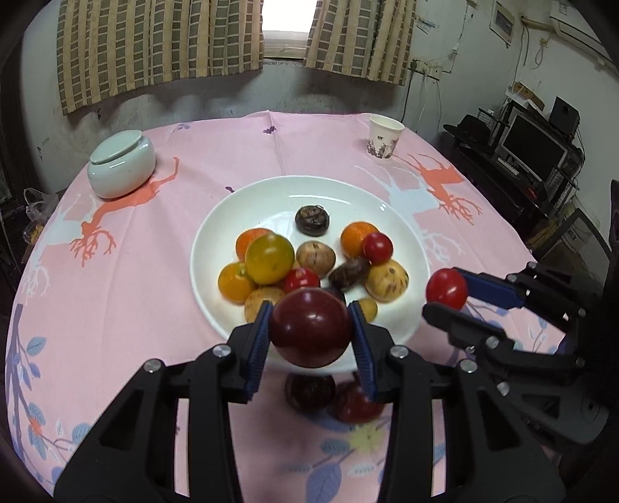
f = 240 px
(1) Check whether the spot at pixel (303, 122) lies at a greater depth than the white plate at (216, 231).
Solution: yes
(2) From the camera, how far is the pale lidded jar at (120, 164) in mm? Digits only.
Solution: 273
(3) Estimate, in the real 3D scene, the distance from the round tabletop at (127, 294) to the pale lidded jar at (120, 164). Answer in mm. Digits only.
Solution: 219
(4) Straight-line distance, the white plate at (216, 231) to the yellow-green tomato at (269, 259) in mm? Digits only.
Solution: 110
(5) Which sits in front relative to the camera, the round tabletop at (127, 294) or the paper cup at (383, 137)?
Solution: round tabletop
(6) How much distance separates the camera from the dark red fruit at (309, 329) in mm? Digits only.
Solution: 93
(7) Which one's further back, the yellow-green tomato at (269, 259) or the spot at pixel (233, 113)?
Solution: spot at pixel (233, 113)
